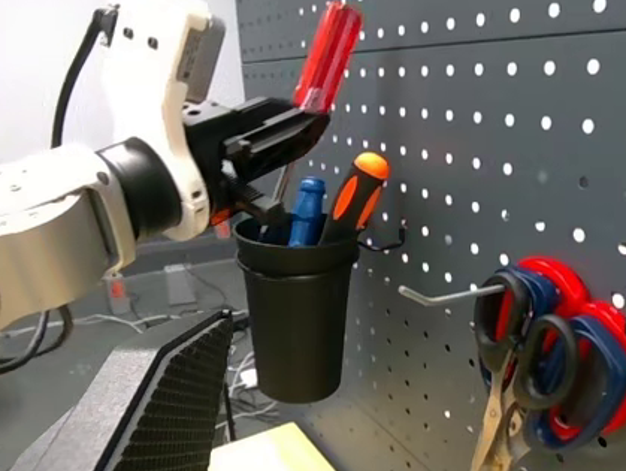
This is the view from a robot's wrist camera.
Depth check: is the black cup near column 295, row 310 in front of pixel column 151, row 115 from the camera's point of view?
no
